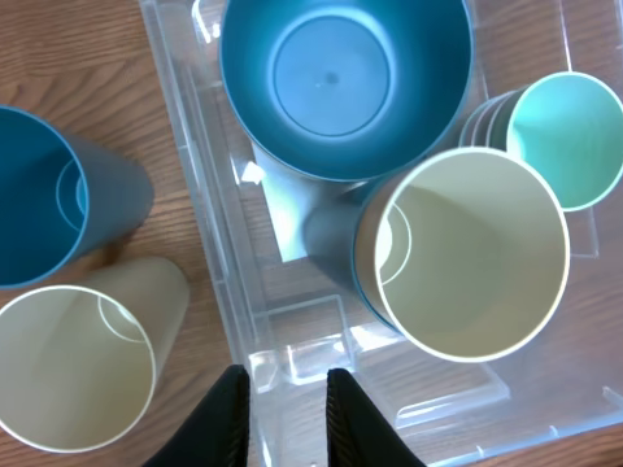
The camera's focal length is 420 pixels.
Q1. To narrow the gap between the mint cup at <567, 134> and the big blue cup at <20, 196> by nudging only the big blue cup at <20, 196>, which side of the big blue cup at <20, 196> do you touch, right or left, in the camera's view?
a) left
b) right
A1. a

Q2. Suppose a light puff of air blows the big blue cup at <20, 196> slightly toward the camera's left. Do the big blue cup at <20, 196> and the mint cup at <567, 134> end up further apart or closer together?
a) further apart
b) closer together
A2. a

